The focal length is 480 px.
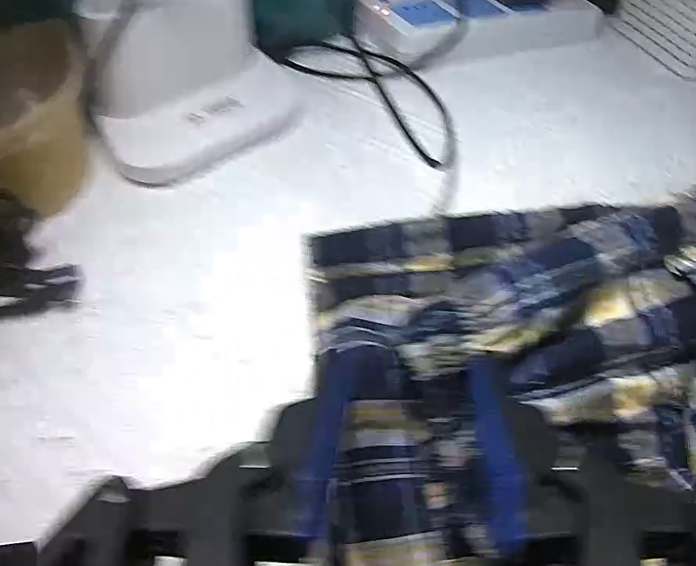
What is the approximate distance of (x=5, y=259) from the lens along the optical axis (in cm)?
16.6

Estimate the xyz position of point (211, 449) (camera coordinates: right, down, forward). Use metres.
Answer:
(-0.045, 0.054, 0.147)

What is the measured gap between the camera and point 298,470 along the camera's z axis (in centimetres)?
8.3

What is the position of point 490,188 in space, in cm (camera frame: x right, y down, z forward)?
(6.7, -4.4, 21.6)

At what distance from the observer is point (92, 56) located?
0.188 meters

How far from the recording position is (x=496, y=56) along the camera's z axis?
285 mm

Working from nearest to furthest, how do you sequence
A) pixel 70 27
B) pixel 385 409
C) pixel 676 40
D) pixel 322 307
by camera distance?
1. pixel 385 409
2. pixel 322 307
3. pixel 70 27
4. pixel 676 40

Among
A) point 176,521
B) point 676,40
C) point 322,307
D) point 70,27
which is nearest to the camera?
point 176,521

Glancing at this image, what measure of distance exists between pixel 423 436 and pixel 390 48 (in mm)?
225

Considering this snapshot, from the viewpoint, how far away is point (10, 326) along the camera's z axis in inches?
6.45

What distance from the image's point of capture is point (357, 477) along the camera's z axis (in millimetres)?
137

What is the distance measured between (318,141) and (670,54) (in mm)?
297

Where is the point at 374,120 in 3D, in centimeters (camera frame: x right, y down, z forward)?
(1.3, -8.4, 24.2)

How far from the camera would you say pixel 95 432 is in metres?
0.146

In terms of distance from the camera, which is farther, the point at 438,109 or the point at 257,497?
the point at 438,109

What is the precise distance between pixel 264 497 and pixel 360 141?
18.9 cm

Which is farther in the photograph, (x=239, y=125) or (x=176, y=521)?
(x=239, y=125)

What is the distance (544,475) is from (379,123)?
0.666 ft

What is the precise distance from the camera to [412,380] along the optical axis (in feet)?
0.499

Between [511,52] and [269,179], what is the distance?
0.647ft

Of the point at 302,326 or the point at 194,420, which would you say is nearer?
the point at 194,420

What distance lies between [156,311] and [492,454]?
0.136m

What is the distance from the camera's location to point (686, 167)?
23.1 centimetres
